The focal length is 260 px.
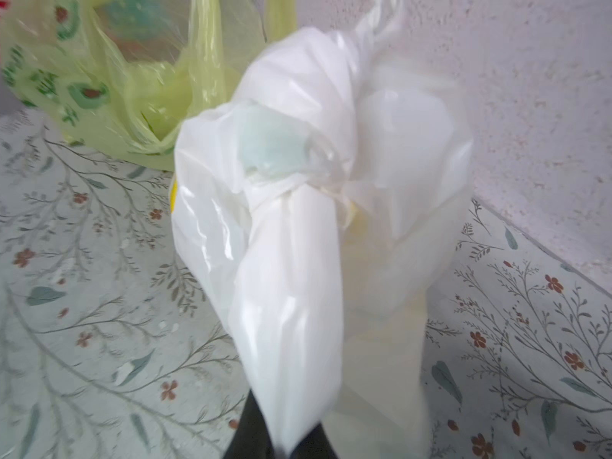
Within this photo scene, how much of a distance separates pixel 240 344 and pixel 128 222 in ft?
0.879

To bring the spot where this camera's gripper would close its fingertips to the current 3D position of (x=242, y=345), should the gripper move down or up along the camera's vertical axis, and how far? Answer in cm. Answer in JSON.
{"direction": "up", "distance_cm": 1.9}

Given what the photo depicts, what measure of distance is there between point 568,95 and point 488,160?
0.308 feet

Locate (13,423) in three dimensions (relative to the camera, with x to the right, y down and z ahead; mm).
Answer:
(-219, 136, 172)

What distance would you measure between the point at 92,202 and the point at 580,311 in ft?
1.824

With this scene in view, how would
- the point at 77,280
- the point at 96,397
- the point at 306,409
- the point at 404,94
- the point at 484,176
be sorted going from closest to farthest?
1. the point at 306,409
2. the point at 404,94
3. the point at 96,397
4. the point at 77,280
5. the point at 484,176

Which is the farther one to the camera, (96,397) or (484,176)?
(484,176)

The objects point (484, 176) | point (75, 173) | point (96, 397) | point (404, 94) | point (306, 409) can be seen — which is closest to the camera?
point (306, 409)

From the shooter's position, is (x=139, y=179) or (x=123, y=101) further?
(x=139, y=179)

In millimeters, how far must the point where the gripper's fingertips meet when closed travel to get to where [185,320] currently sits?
172

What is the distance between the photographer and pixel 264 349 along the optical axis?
0.066m

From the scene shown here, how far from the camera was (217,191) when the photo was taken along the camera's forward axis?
9.0 centimetres

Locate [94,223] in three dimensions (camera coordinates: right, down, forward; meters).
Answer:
(-0.233, -0.006, 0.258)

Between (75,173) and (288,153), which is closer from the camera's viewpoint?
(288,153)

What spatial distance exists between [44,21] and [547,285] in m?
0.578

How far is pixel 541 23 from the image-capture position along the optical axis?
282 mm

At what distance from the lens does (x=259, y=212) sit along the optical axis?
0.074 m

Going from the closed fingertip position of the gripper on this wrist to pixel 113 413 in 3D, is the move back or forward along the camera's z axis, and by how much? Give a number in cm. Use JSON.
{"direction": "forward", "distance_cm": 9.2}

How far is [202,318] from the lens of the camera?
0.233m

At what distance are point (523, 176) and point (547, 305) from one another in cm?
14.9

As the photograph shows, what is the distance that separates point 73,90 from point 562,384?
512 mm

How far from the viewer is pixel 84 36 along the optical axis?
205mm

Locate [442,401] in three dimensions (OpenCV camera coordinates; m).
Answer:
(0.118, 0.140, 0.241)

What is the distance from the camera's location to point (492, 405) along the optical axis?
9.75 inches

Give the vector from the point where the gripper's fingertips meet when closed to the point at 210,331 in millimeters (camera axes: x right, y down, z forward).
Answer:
(-78, 38, 133)

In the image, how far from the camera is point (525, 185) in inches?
14.26

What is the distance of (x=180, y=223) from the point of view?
0.100m
